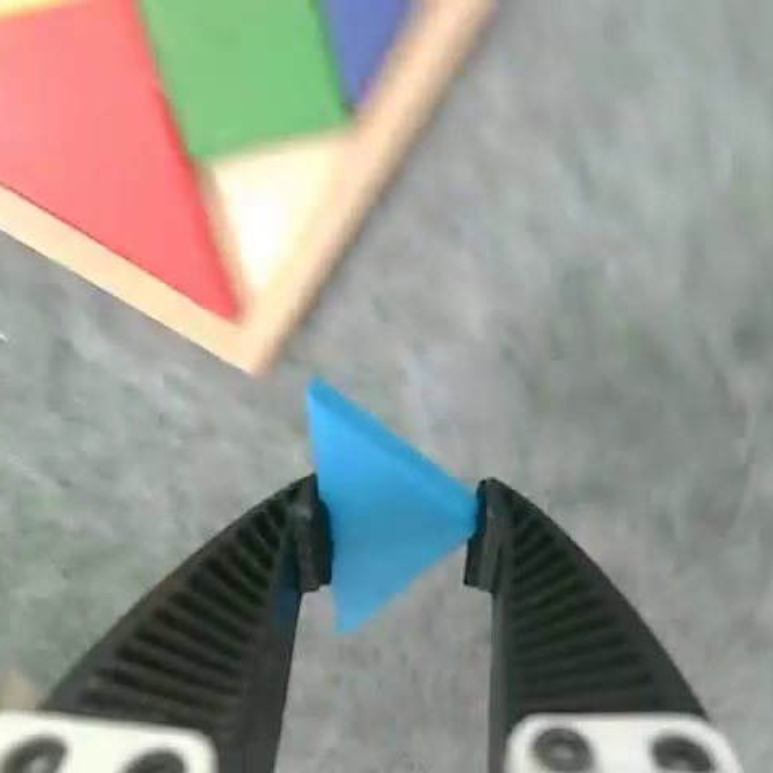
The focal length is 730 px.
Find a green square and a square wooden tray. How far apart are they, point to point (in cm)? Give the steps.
Green square: at (243, 73), depth ≈ 16.5 cm
Square wooden tray: at (345, 208), depth ≈ 17.8 cm
Difference across the image ≈ 3.5 cm
Depth difference = 17.8 − 16.5 = 1.3 cm
Straight-line distance = √(difference across the image² + depth difference²) = √(3.5² + 1.3²) = 3.7 cm
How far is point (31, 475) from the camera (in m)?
0.206
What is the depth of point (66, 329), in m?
0.189
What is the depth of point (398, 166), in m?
0.182
